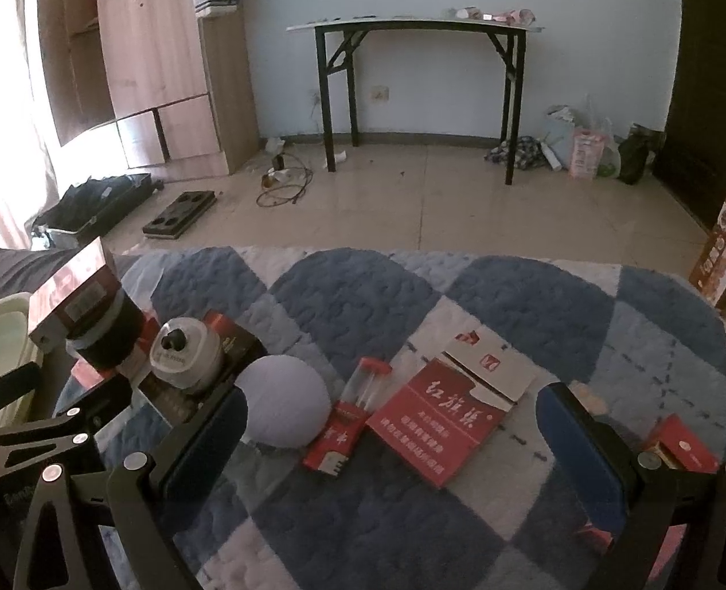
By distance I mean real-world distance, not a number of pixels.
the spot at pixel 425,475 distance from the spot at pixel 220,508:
4.8 inches
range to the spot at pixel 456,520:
6.3 inches
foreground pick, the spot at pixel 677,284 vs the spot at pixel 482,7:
the spot at pixel 677,284
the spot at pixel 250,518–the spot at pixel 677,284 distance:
16.3 inches
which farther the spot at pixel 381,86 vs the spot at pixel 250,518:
the spot at pixel 381,86
